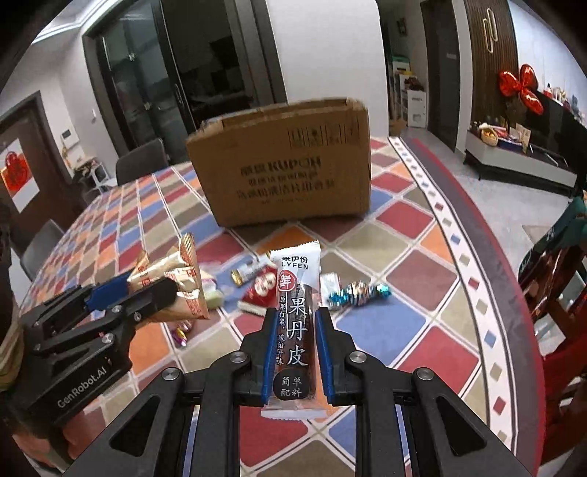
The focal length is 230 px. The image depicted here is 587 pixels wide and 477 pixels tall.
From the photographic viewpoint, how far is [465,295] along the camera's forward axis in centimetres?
19.3

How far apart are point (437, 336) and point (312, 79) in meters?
1.329

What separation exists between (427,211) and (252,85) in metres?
1.525

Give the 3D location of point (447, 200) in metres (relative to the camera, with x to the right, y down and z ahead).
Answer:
(0.245, -0.085, 0.304)

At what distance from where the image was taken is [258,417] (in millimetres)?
155

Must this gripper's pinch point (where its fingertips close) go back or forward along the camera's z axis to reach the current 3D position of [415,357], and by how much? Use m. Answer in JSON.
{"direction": "forward", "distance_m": 0.038}

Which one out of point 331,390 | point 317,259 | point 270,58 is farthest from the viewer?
point 270,58

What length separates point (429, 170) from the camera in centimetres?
37.8

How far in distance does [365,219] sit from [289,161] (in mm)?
131

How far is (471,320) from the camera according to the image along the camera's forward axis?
6.80 inches

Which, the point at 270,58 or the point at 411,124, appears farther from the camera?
the point at 411,124

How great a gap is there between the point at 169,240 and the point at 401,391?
40.0cm

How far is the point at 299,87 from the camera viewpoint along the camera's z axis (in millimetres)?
1033

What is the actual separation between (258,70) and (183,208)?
1257mm

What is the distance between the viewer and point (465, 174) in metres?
1.628

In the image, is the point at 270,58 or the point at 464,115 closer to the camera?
the point at 270,58

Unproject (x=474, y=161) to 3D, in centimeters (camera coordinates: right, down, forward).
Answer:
(171.8, -88.9, 156.0)

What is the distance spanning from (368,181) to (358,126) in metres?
0.074

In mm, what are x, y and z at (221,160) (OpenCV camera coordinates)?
(-95, -117, 257)

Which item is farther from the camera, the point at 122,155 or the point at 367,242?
the point at 122,155

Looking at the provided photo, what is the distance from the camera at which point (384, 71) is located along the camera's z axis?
34.82 inches

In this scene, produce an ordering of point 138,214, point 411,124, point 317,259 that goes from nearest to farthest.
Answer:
point 317,259, point 138,214, point 411,124

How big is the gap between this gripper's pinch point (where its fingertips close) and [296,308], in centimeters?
1.7

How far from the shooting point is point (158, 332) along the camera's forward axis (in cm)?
22.8

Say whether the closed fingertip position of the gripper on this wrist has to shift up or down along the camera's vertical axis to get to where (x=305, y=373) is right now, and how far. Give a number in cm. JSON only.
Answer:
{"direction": "down", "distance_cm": 2.0}

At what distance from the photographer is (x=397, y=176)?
0.375 metres

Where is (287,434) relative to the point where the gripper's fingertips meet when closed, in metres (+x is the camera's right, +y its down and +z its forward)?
(-0.009, 0.112, 0.012)
